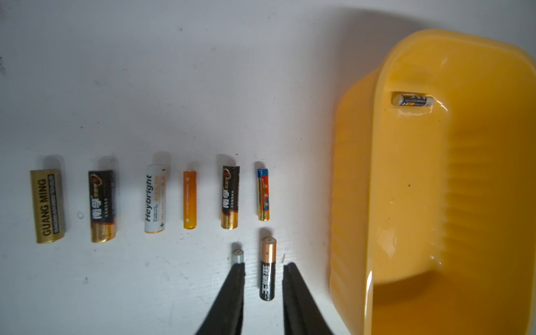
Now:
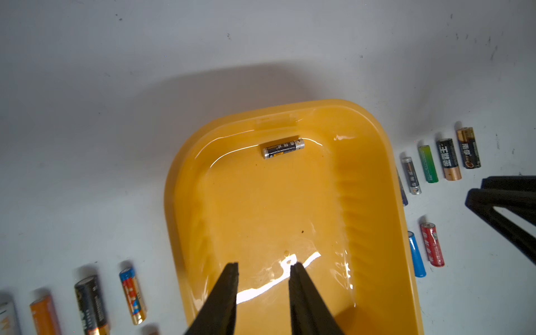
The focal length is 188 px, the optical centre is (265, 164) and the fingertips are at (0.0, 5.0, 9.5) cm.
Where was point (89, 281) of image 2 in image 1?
[237, 167]
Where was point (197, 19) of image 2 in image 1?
out of view
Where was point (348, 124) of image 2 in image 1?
[506, 81]
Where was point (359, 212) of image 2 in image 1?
[473, 178]
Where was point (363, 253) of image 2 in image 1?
[463, 218]
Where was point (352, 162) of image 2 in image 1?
[479, 128]
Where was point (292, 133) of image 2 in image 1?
[420, 88]
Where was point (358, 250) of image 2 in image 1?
[458, 214]
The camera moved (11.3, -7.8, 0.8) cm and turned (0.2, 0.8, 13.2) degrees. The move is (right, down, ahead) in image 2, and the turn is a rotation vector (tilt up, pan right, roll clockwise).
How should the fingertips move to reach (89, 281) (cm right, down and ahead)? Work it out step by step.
In image 1: (237, 167)
Lens distortion: small
Without the rotation = (237, 167) rotated by (-0.2, -0.8, -13.2) degrees = (236, 174)
Disparity in x = 236 - 89 = 147 px
Pixels from centre = 236 - 265 = -29 px
Depth = (focal length * move right - pixels from centre * move ahead) / disparity = (188 * 11.3 - (-29) * 0.8) / 147 = (2124.4 - (-23.2)) / 147 = 2147.6 / 147 = 14.6 cm
Right of the camera ~ -13.7 cm
Down from the camera ~ 8.6 cm
From the fingertips = (right, down, depth) - fingertips = (-13.7, 8.6, 14.6) - (0.0, 5.0, 9.5) = (-13.7, 3.6, 5.1) cm
Is that point where the fingertips would close? no
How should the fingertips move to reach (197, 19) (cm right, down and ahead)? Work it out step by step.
In image 1: out of view, so can't triangulate
Depth ~ 17.7 cm
Right of the camera ~ -6.4 cm
Down from the camera ~ -12.8 cm
From the fingertips = (right, down, depth) - fingertips = (-6.4, -12.8, 17.7) - (0.0, 5.0, 9.5) = (-6.4, -17.8, 8.2) cm
Is that point where the fingertips would close? no
